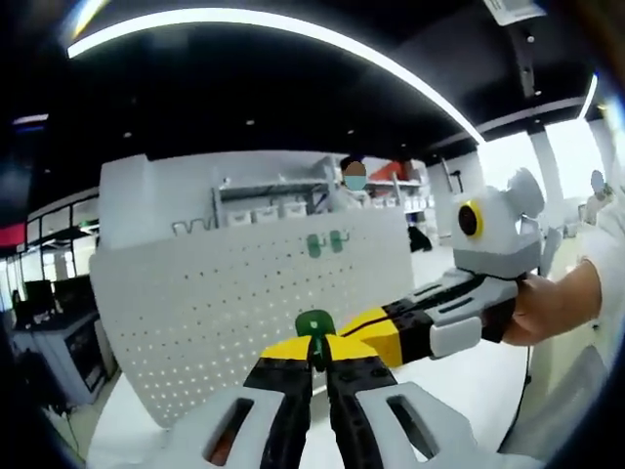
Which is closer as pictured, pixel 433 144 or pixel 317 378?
pixel 317 378

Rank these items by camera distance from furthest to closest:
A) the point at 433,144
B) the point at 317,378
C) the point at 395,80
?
1. the point at 433,144
2. the point at 395,80
3. the point at 317,378

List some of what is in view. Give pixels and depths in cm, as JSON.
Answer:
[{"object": "white pegboard plate", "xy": [235, 312], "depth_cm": 31.0}]

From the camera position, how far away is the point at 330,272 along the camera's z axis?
0.40 meters

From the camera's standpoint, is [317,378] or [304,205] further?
[304,205]

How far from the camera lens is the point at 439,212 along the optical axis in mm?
4374

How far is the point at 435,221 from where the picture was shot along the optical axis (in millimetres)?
4169

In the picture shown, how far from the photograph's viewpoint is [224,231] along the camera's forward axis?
313 mm

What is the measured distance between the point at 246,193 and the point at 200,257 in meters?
2.40

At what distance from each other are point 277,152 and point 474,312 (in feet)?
11.01

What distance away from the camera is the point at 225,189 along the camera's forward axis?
82.61 inches

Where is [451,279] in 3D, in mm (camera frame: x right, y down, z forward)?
(110, 33, 140)

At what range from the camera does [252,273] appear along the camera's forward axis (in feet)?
1.08

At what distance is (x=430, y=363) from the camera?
360 millimetres

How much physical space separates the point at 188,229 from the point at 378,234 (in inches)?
102.83

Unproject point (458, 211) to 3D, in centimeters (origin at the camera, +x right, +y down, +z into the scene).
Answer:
(10.8, -2.1, 13.0)

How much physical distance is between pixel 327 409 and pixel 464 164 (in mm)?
5774

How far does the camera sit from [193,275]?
0.28m
